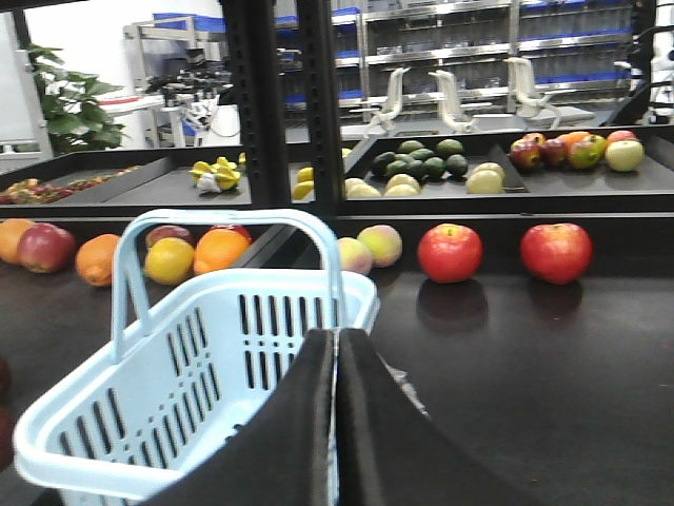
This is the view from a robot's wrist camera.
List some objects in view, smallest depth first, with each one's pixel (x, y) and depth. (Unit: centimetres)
- light blue plastic basket: [176, 377]; 48.4 cm
- red apple: [559, 253]; 75.4 cm
- red apple: [447, 253]; 78.3 cm
- orange fruit: [217, 249]; 86.2 cm
- yellow lemon: [170, 260]; 87.5 cm
- orange fruit: [94, 260]; 89.3 cm
- red apple: [45, 247]; 98.9 cm
- black produce tray: [650, 188]; 119.0 cm
- red apple: [524, 155]; 140.1 cm
- red apple: [553, 152]; 141.5 cm
- red apple: [625, 134]; 144.6 cm

